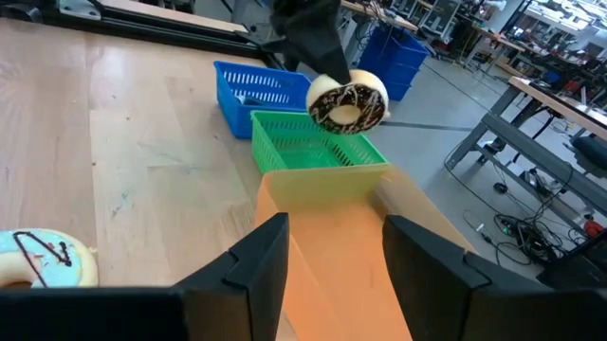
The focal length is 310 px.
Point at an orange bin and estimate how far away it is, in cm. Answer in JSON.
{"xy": [338, 200], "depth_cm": 36.7}
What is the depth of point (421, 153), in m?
2.58
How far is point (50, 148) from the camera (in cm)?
28.5
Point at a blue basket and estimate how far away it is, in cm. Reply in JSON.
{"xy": [272, 89], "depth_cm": 48.8}
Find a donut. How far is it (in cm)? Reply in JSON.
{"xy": [346, 107], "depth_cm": 30.9}
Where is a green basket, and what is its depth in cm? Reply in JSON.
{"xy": [294, 146], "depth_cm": 42.6}
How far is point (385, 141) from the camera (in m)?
2.52
